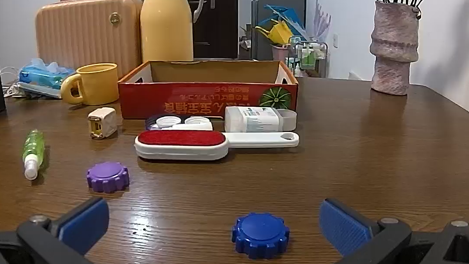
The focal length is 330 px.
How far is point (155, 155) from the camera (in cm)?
43.8
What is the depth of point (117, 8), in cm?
76.4
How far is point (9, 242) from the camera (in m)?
0.073
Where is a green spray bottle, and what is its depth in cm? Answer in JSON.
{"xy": [32, 154], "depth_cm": 40.8}
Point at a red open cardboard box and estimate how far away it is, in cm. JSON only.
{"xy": [208, 96], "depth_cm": 57.2}
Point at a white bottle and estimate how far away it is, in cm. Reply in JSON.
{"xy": [251, 120], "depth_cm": 48.3}
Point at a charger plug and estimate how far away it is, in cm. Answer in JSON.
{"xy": [102, 124], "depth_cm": 50.9}
